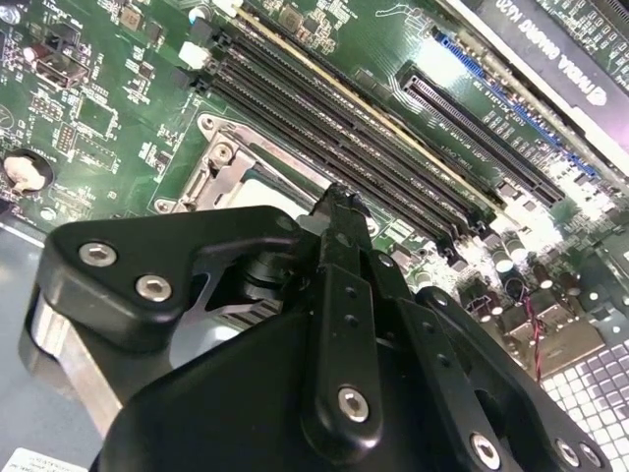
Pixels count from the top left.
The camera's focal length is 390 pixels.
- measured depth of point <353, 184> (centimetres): 18.4
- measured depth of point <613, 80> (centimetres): 8.9
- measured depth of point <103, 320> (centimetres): 6.7
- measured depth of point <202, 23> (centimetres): 13.6
